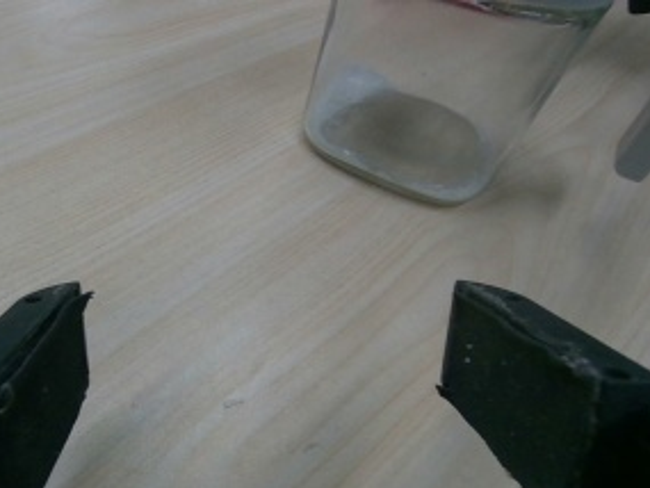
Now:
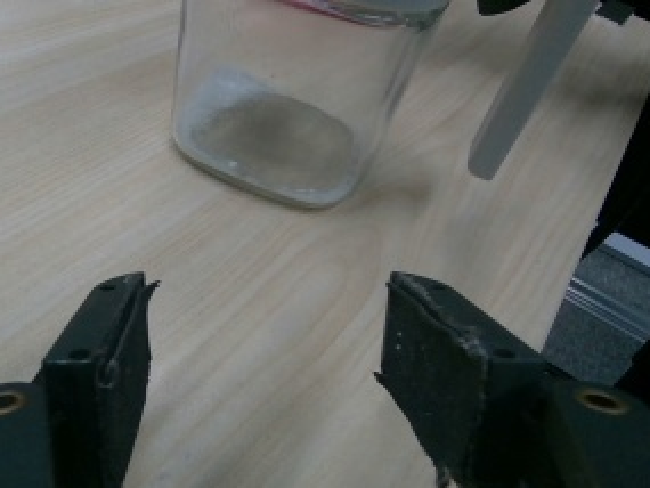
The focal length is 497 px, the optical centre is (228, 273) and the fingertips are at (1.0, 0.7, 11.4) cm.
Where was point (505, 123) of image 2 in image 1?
out of view
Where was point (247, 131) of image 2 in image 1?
[376, 127]
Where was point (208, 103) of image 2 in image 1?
[338, 99]
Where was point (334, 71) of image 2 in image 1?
[475, 70]
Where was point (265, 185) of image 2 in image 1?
[396, 181]
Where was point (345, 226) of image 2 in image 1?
[476, 224]
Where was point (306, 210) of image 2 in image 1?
[436, 206]
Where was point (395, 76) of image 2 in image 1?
[547, 76]
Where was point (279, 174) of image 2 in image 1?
[408, 170]
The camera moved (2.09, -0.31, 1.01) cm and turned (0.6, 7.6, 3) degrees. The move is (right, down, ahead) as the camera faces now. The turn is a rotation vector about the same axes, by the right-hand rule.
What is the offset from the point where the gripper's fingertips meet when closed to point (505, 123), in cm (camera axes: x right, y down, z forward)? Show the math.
In image 1: out of view, so can't triangulate
Estimated depth ≈ 15.3 cm
Right of the camera = (x − centre x) × depth ÷ focal length = (505 − 228) × 15.3 ÷ 497 = 8.5 cm
Down from the camera = (y − centre y) × depth ÷ focal length = (123 − 273) × 15.3 ÷ 497 = -4.6 cm
From the fingertips = (right, down, depth) − fingertips = (8.5, -4.6, 15.3) − (1.0, 0.7, 11.4) = (7.5, -5.3, 3.9) cm
Between the fingers? no
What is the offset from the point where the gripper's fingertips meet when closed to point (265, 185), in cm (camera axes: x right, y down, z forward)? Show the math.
In image 1: (396, 181)
Lens distortion: small
With the camera's turn undone = (396, 181) rotated by (-0.6, -7.6, -3) degrees = (320, 183)
Disparity in x = 320 − 265 = 55 px
Pixels from centre = 320 − 228 = 92 px
Depth = (focal length × move right − pixels from centre × move ahead) ÷ disparity = (497 × 2.09 − 92 × 1.01) ÷ 55 = (1038.73 − 92.92) ÷ 55 = 945.81 ÷ 55 = 17.2 cm
Right of the camera = (x − centre x) × depth ÷ focal length = (265 − 228) × 17.2 ÷ 497 = 1.3 cm
Down from the camera = (y − centre y) × depth ÷ focal length = (185 − 273) × 17.2 ÷ 497 = -3.0 cm
From the fingertips = (right, down, depth) − fingertips = (1.3, -3.0, 17.2) − (1.0, 0.7, 11.4) = (0.3, -3.7, 5.8) cm
Between the fingers? no
